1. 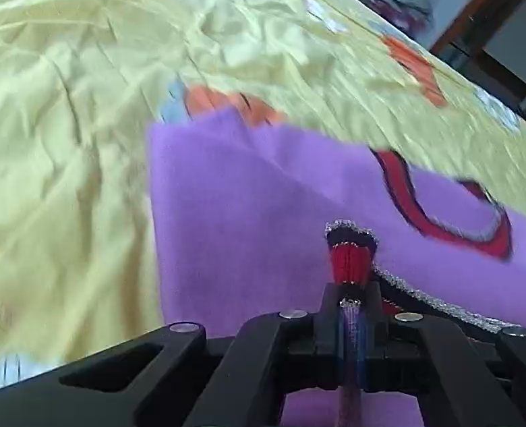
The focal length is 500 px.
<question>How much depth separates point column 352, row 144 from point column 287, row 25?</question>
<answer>10.3 centimeters</answer>
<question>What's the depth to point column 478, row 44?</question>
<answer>380.5 centimeters</answer>
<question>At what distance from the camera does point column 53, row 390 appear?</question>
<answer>7.2 centimeters</answer>
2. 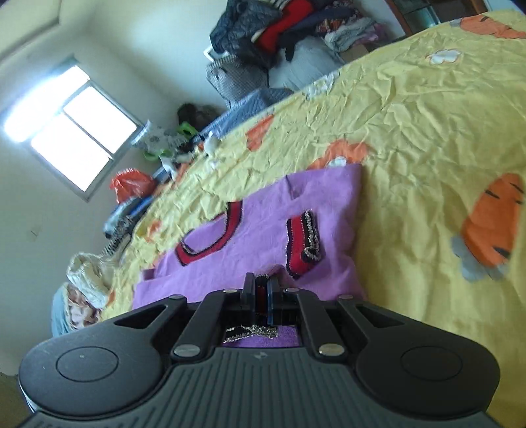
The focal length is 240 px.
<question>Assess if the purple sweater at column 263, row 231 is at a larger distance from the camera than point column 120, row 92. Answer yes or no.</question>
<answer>no</answer>
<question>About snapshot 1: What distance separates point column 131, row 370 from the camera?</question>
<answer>8.8 centimeters</answer>
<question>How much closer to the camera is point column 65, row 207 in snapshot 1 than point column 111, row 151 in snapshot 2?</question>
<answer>197.0 centimeters</answer>
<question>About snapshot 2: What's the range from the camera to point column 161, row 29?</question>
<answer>193.2 centimeters</answer>
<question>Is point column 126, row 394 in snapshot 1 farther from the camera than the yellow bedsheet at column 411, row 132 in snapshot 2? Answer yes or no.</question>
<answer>no</answer>
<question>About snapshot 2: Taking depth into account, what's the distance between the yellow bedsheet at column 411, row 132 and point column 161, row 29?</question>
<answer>292.5 centimeters</answer>
